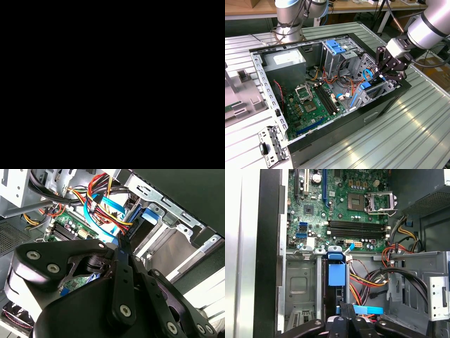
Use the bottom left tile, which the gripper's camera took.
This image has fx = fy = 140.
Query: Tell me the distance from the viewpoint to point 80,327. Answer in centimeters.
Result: It's about 5.7 cm away.
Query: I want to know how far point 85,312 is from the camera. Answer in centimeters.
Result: About 6.3 cm from the camera.
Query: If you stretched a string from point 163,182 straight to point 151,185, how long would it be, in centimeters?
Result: Around 1.1 cm, point to point.
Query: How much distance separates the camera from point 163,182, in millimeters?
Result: Close to 111 mm.
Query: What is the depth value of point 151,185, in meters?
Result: It's 0.118 m away.
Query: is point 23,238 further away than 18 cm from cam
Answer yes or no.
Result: yes
